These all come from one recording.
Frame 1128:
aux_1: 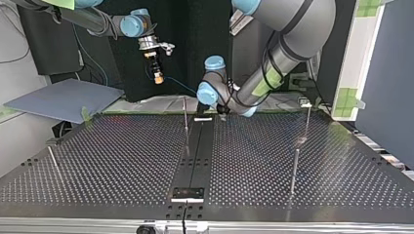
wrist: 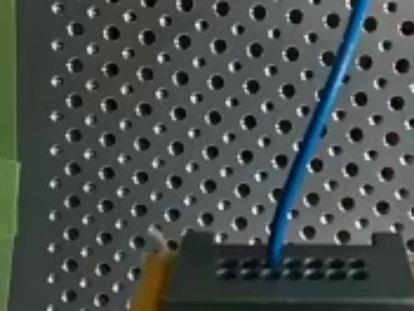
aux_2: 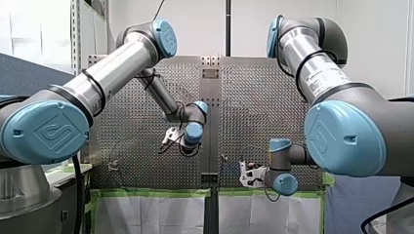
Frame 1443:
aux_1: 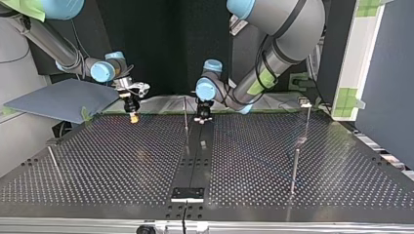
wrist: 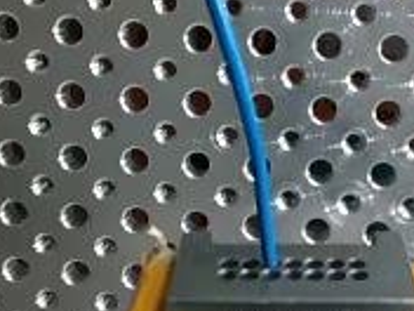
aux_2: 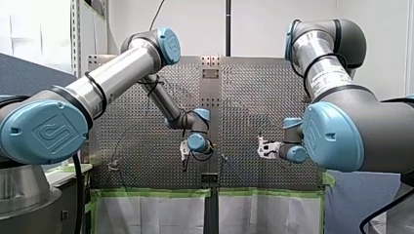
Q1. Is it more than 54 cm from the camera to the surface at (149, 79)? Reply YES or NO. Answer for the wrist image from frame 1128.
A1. NO

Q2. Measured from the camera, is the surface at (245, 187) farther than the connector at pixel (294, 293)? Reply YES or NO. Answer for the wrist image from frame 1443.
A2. YES

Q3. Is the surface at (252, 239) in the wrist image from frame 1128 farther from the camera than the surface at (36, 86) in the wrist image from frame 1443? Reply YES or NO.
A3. YES

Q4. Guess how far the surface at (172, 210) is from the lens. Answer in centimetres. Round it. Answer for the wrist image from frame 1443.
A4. Approximately 24 cm

